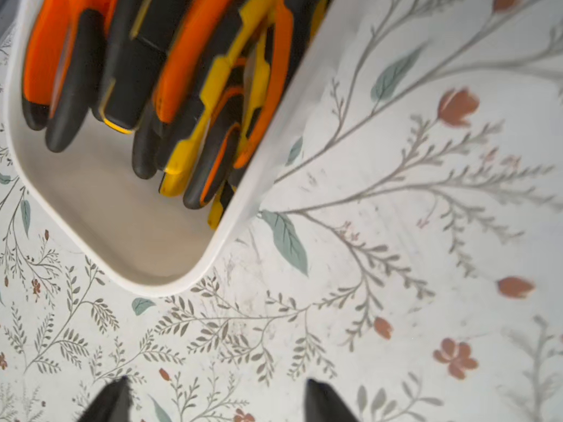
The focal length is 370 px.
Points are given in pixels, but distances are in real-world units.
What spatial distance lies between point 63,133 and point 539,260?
0.226 metres

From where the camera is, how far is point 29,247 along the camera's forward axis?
300mm

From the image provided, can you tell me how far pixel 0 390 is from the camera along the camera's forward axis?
1.121ft

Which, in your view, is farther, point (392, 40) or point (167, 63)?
point (392, 40)

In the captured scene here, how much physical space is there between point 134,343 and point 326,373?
14.4cm

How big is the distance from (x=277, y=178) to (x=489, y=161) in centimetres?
9.7

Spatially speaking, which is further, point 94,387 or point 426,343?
point 94,387

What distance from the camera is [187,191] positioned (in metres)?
0.176

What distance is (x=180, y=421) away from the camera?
253mm

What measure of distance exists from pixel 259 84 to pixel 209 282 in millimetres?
127

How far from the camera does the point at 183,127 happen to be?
0.159 m

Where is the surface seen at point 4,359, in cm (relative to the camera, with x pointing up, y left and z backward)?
(-14.1, 28.1, -33.4)

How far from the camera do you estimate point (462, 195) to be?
178 millimetres

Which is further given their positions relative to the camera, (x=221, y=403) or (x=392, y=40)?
(x=221, y=403)

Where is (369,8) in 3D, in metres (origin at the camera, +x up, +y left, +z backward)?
(0.091, -0.040, -0.180)

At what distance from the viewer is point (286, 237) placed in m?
0.209

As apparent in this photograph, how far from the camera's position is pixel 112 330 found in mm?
270

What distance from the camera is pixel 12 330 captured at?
322mm

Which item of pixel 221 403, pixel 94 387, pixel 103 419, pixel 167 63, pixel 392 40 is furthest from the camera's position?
pixel 94 387

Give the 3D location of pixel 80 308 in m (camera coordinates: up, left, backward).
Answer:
(-0.075, 0.168, -0.282)

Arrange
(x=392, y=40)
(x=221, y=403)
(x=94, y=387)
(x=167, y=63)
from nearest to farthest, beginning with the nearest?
(x=167, y=63), (x=392, y=40), (x=221, y=403), (x=94, y=387)

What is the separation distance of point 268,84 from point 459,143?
0.089 meters

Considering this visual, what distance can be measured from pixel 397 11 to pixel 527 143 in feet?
0.252
